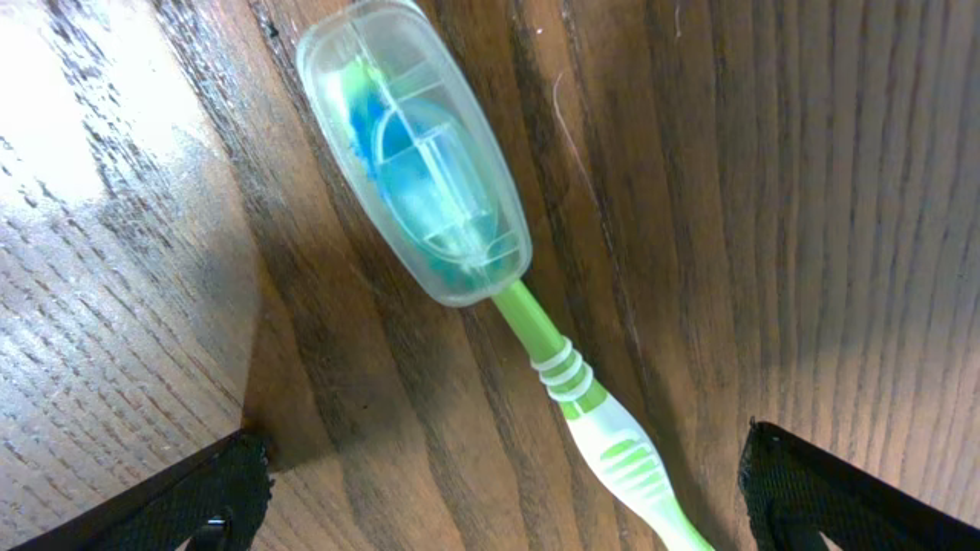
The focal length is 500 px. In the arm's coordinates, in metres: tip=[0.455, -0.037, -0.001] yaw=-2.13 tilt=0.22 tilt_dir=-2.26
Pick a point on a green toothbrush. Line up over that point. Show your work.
Green toothbrush: pixel (400, 115)
Going straight down, the gripper lands at: (478, 412)
Error right in the image: about -0.013 m
Error up in the image: about 0.062 m
Image right, in the arm's axes = (cos(yaw), sin(yaw)) = (cos(-2.13), sin(-2.13)) = (-0.531, -0.848)
Image up, in the arm's axes = (-sin(yaw), cos(yaw)) = (0.848, -0.531)
Move = error right * image right + error up * image up = -0.013 * (-0.531, -0.848) + 0.062 * (0.848, -0.531) = (0.059, -0.022) m
Goal = tip + move = (0.455, -0.037) + (0.059, -0.022) = (0.514, -0.059) m
Distance to move = sqrt(0.059^2 + (-0.022)^2) = 0.063 m
Lined up already (within 0.02 m)? 0.063 >= 0.02, so no
